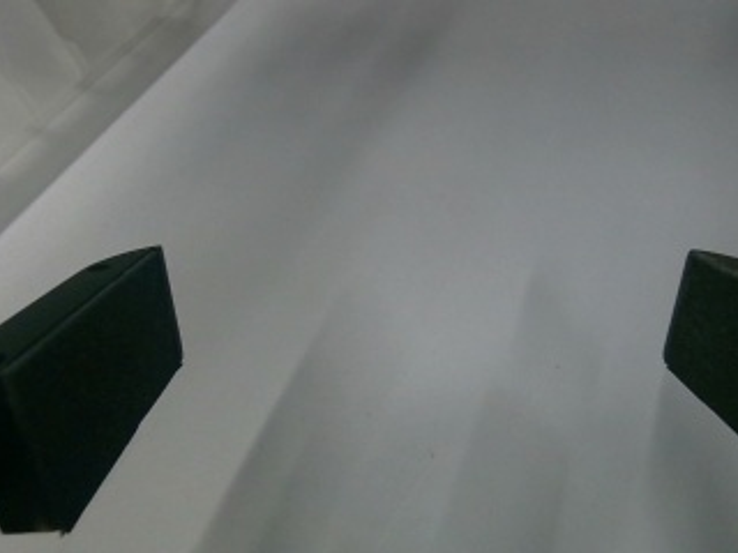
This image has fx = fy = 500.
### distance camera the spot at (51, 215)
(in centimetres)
~17cm

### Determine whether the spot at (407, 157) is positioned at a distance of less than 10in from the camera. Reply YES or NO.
YES

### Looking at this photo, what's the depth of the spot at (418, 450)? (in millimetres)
~120mm

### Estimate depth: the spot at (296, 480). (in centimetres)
~12cm

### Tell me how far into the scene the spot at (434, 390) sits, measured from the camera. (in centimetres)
~13cm

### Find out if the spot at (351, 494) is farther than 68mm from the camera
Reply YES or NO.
YES

